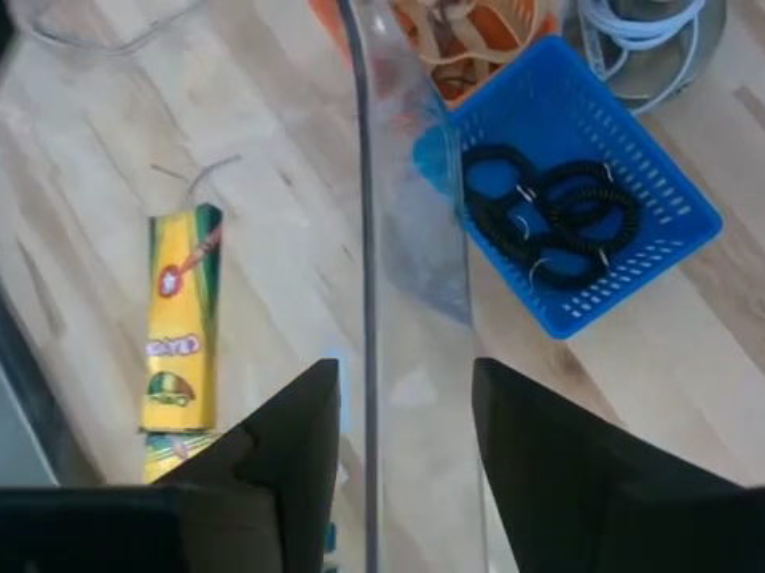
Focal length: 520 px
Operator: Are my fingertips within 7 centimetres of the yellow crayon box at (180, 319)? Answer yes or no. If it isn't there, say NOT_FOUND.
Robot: no
